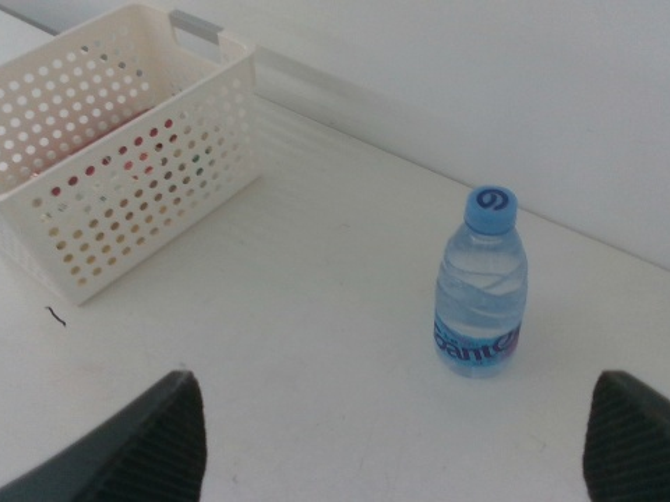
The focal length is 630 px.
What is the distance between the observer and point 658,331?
0.508 meters

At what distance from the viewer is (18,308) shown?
0.576 metres

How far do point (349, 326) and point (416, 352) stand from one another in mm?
61

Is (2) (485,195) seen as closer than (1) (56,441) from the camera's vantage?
Yes

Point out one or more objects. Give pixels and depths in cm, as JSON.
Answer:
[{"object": "dustbin", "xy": [98, 154], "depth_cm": 48.7}]

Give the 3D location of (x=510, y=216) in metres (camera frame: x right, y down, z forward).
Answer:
(0.106, -0.021, 0.379)

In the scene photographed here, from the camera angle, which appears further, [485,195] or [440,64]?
[440,64]

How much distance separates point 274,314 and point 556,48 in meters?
0.315

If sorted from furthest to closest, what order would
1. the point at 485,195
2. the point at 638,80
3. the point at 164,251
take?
the point at 164,251, the point at 638,80, the point at 485,195

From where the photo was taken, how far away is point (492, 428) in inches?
18.20

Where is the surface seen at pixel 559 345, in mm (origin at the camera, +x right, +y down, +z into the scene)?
(182, 77, 508)

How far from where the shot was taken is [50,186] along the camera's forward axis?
468 millimetres

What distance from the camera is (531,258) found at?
57.5 centimetres

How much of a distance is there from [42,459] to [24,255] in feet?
0.530

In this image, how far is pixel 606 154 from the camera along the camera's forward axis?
1.691 ft

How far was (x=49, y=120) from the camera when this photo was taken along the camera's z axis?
25.37 inches

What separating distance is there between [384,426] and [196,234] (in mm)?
273

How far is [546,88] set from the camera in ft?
1.688
